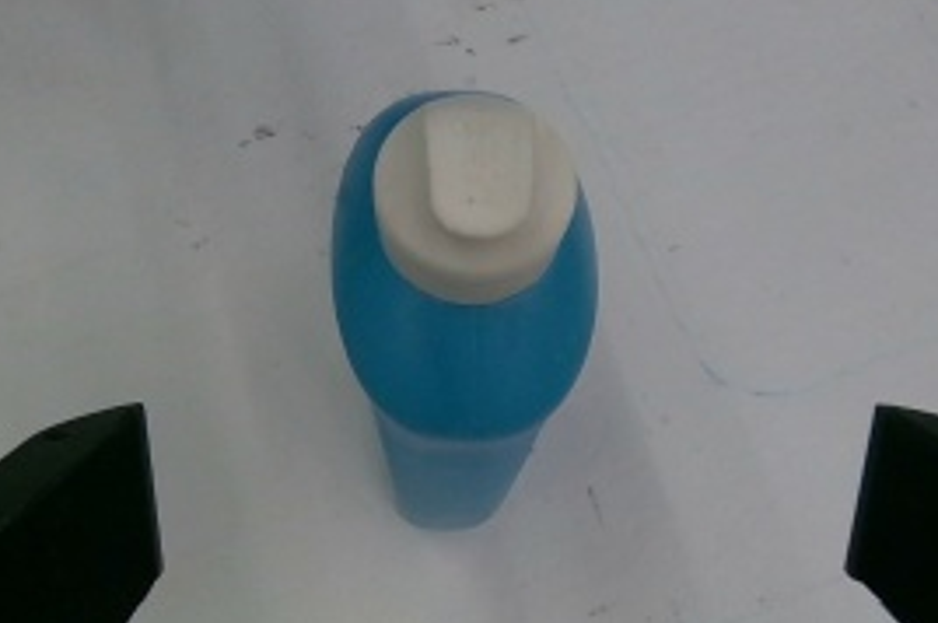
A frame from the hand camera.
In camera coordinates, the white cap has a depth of 0.111 m.
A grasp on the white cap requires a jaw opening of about 0.031 m.
